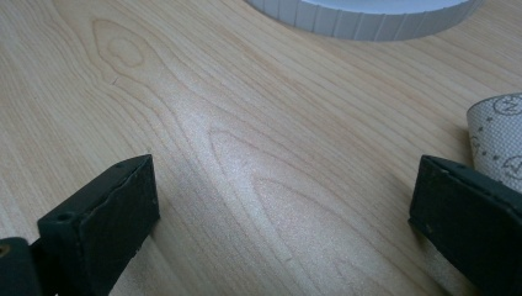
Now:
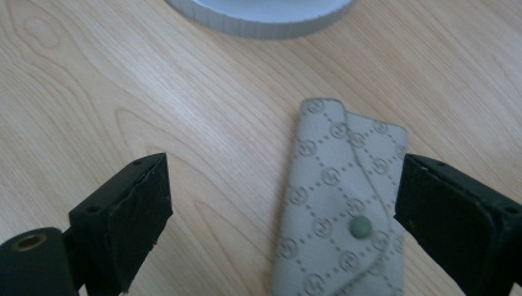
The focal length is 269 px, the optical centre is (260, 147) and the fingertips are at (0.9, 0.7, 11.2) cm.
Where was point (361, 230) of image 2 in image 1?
out of view
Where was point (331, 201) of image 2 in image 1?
out of view
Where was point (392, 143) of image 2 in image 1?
out of view
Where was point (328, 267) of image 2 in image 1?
out of view
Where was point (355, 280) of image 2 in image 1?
out of view
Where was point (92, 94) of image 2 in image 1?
[180, 114]
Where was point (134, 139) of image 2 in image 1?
[235, 168]
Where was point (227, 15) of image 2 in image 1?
[343, 10]
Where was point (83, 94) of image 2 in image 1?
[169, 114]
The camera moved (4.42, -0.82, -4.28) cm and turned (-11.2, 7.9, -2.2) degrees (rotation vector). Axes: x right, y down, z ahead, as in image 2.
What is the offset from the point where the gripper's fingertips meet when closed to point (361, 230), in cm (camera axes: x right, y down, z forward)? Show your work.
Match in image 1: out of view, so can't triangulate
Depth ≈ 12.0 cm
Right of the camera = (x - centre x) × depth / focal length = (361 - 260) × 12.0 / 269 = 4.5 cm
Down from the camera = (y - centre y) × depth / focal length = (230 - 147) × 12.0 / 269 = 3.7 cm
From the fingertips = (right, down, depth) - fingertips = (4.5, 3.7, 12.0) - (0.9, 0.7, 11.2) = (3.6, 3.0, 0.8) cm
Would the fingertips close on that exact spot? no
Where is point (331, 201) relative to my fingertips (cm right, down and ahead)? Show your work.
Match in image 1: out of view, so can't triangulate
Depth ≈ 12.4 cm
Right of the camera = (x - centre x) × depth / focal length = (331 - 260) × 12.4 / 269 = 3.3 cm
Down from the camera = (y - centre y) × depth / focal length = (201 - 147) × 12.4 / 269 = 2.5 cm
From the fingertips = (right, down, depth) - fingertips = (3.3, 2.5, 12.4) - (0.9, 0.7, 11.2) = (2.4, 1.8, 1.2) cm
Would the fingertips close on that exact spot? no
